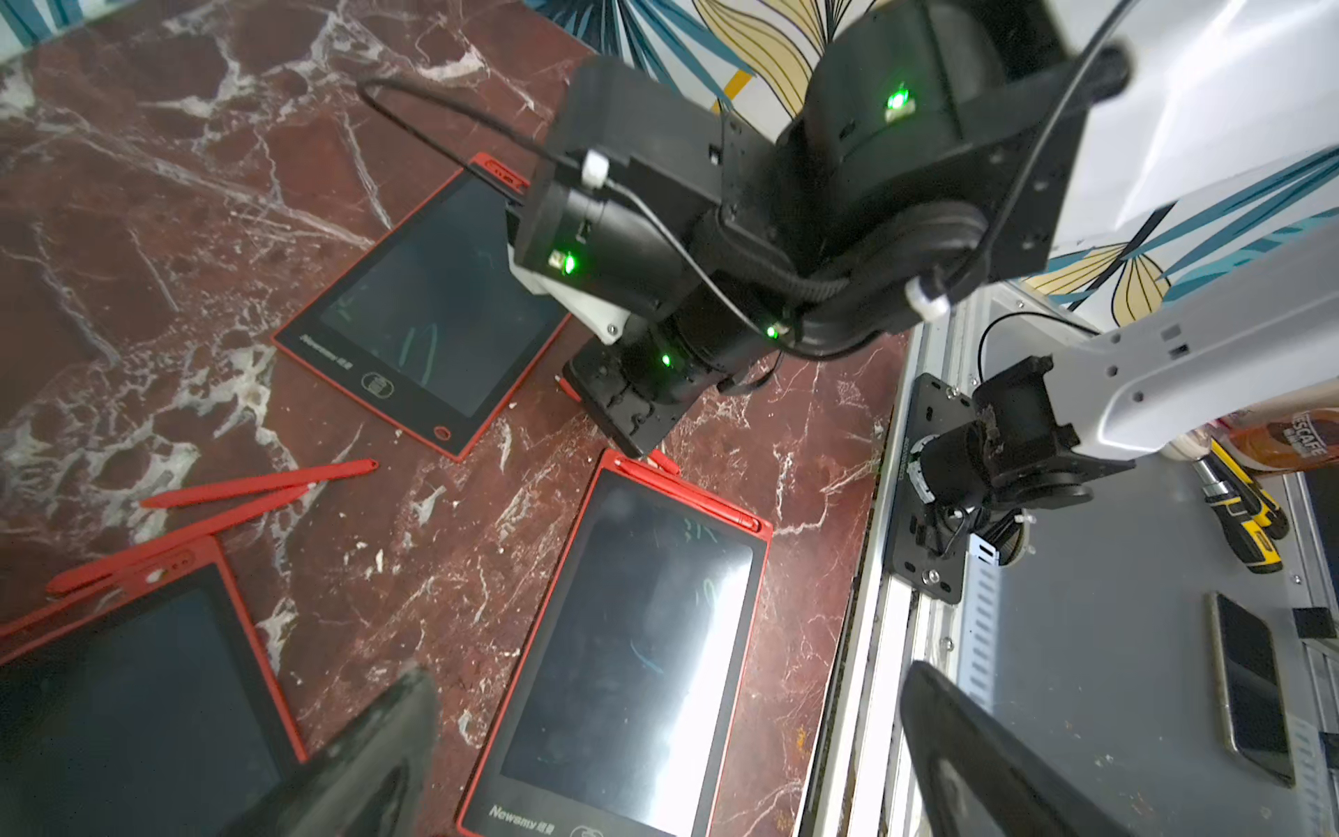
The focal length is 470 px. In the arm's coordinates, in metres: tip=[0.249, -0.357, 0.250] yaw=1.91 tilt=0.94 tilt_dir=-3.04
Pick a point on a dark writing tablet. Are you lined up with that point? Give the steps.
Dark writing tablet: pixel (611, 730)
Going straight down, the gripper lands at: (557, 658)
Gap right in the image ≈ 0.035 m
Gap up in the image ≈ -0.038 m
Image right, in the arm's axes = (cos(yaw), sin(yaw)) = (cos(1.91), sin(1.91)) = (-0.333, 0.943)
Image up, in the arm's axes = (-sin(yaw), cos(yaw)) = (-0.943, -0.333)
Move = gap right · image right + gap up · image up = 0.035 · (-0.333, 0.943) + (-0.038) · (-0.943, -0.333) = (0.024, 0.046) m
Target = tip + move = (0.249, -0.357) + (0.024, 0.046) = (0.273, -0.311) m
Length of the move = √(0.024² + 0.046²) = 0.052 m
Lined up (within 0.02 m)? 0.052 ≥ 0.02, so no
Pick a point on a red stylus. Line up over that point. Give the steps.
Red stylus: pixel (351, 469)
Going straight down, the gripper lands at: (557, 658)
Gap right in the image ≈ -0.138 m
Gap up in the image ≈ 0.102 m
Image right, in the arm's axes = (cos(yaw), sin(yaw)) = (cos(1.91), sin(1.91)) = (-0.333, 0.943)
Image up, in the arm's axes = (-sin(yaw), cos(yaw)) = (-0.943, -0.333)
Move = gap right · image right + gap up · image up = -0.138 · (-0.333, 0.943) + 0.102 · (-0.943, -0.333) = (-0.050, -0.164) m
Target = tip + move = (0.249, -0.357) + (-0.050, -0.164) = (0.199, -0.521) m
Length of the move = √((-0.050)² + (-0.164)²) = 0.171 m
Already lined up (within 0.02 m)? 0.171 ≥ 0.02, so no
